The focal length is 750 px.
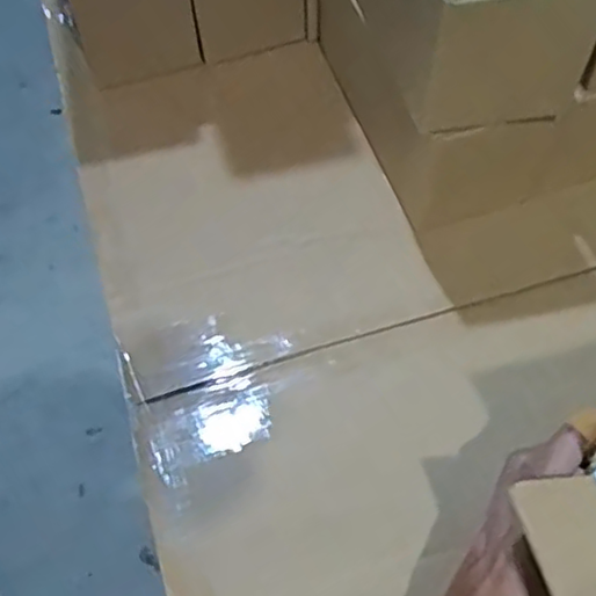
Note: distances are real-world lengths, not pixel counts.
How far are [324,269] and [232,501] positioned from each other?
0.176 metres

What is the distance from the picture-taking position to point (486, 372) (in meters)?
0.487

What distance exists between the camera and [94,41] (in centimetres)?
60.2

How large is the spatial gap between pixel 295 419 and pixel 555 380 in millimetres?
165

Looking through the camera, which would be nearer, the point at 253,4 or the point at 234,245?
the point at 234,245

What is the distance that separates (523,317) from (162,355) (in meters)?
0.243

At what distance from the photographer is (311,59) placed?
0.648 meters

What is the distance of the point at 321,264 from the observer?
536mm

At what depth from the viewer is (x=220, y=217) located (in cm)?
55.9

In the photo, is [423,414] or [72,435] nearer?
[423,414]

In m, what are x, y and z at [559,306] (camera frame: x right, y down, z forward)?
(0.176, 0.006, 0.515)

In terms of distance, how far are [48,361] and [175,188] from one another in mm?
892

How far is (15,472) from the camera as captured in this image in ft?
4.067

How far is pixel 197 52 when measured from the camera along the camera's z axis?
63.3 centimetres

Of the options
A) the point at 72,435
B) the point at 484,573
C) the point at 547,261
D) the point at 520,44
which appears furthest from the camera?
the point at 72,435

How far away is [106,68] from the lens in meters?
0.625

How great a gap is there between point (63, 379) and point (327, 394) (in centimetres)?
96.5

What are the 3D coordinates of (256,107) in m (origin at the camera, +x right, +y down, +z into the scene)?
(-0.036, -0.165, 0.646)

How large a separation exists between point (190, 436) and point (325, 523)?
98 mm

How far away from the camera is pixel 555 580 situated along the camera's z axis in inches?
12.06

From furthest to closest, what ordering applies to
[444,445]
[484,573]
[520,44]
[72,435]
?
[72,435]
[444,445]
[520,44]
[484,573]

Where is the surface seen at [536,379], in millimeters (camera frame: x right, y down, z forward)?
(150, 52, 479)

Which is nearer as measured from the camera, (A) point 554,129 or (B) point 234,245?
(A) point 554,129
